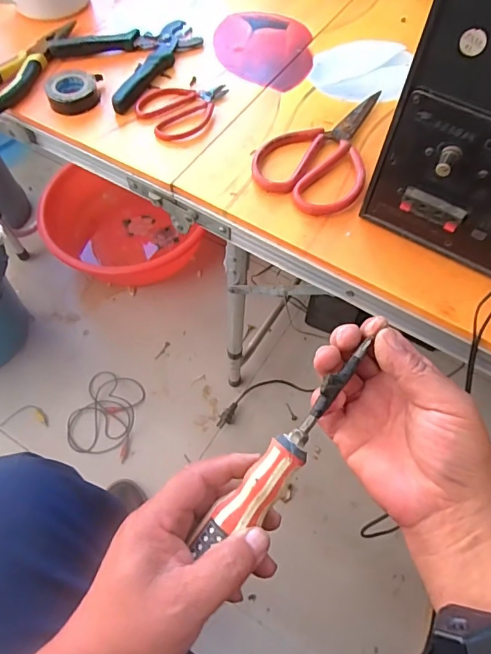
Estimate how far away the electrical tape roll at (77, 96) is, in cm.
49.2
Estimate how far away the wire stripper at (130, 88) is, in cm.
53.5
